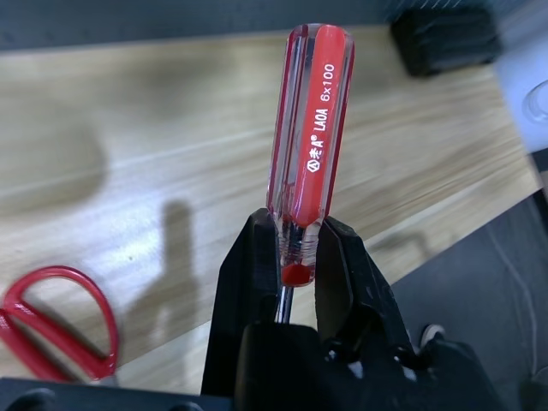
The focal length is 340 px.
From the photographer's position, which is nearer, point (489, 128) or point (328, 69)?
point (328, 69)

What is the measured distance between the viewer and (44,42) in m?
0.23

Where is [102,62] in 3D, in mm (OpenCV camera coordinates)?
(-135, -119, 273)

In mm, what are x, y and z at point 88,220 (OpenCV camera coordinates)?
(-132, 8, 248)

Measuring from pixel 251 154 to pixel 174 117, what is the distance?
7.4cm

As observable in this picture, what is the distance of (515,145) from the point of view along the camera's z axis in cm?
51.1

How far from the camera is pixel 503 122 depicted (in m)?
0.51

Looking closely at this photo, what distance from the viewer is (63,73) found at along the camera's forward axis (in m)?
0.26

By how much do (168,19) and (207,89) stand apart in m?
0.07

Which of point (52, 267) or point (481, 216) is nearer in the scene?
point (52, 267)

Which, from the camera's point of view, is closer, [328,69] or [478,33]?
[328,69]

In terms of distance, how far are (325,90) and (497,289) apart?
5.416 feet

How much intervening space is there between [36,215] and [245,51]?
0.766 ft

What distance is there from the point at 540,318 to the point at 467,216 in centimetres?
153.1

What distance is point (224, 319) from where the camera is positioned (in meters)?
0.08

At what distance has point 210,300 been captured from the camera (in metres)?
0.27

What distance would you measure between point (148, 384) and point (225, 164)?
0.18 metres

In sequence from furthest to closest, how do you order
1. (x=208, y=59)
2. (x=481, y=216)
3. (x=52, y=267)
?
(x=481, y=216)
(x=208, y=59)
(x=52, y=267)

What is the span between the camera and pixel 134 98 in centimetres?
28.3

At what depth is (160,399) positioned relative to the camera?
0.181 feet

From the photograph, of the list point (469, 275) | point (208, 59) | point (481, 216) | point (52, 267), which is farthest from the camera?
point (469, 275)

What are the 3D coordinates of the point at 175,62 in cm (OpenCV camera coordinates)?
(-8.4, -13.2, 30.4)

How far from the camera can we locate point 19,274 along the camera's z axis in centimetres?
22.4
